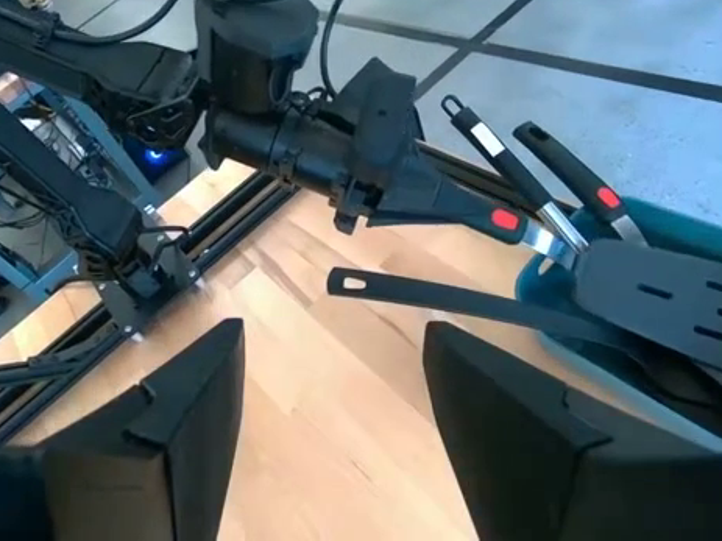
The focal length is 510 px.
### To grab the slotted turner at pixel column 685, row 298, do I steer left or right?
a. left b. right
b

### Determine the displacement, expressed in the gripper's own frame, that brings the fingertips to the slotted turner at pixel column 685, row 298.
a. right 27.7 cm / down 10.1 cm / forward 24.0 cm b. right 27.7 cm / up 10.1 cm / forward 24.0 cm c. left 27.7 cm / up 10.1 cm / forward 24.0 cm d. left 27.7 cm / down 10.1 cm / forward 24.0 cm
a

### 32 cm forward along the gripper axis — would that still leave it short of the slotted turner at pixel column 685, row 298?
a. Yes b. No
b

